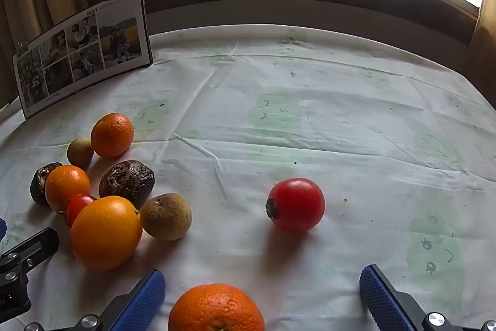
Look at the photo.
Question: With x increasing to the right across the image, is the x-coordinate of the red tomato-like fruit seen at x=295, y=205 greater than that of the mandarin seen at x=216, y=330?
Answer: yes

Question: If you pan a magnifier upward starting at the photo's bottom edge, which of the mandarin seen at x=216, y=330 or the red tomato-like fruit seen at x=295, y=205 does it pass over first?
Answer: the mandarin

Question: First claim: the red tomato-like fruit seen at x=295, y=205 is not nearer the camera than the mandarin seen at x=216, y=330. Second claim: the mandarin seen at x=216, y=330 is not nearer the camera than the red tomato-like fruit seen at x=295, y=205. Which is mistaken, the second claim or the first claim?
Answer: the second claim

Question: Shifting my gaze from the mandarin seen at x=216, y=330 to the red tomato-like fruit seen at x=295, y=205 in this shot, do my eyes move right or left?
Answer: right

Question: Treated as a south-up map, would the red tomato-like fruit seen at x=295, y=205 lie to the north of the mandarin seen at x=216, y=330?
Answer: no

